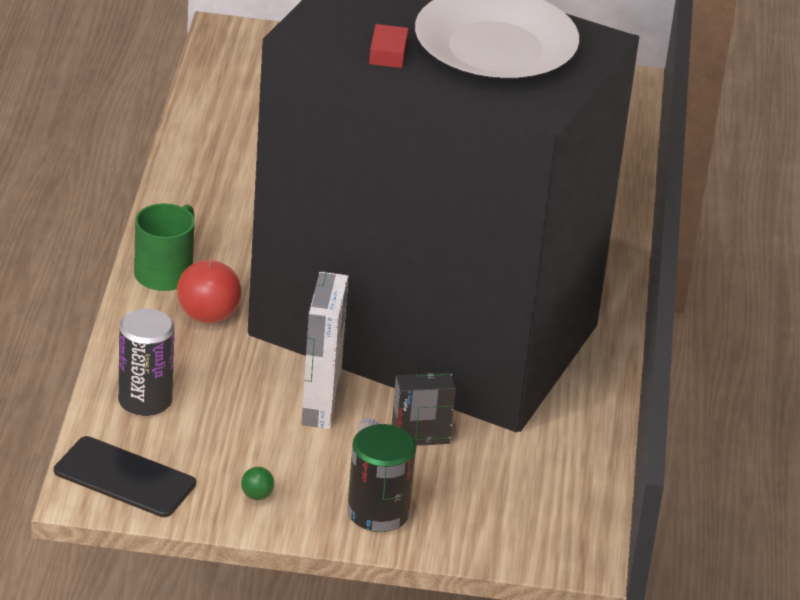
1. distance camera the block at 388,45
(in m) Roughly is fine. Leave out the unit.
3.4
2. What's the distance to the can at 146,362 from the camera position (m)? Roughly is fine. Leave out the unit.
3.5
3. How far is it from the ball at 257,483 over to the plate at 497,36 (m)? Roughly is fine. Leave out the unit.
0.6
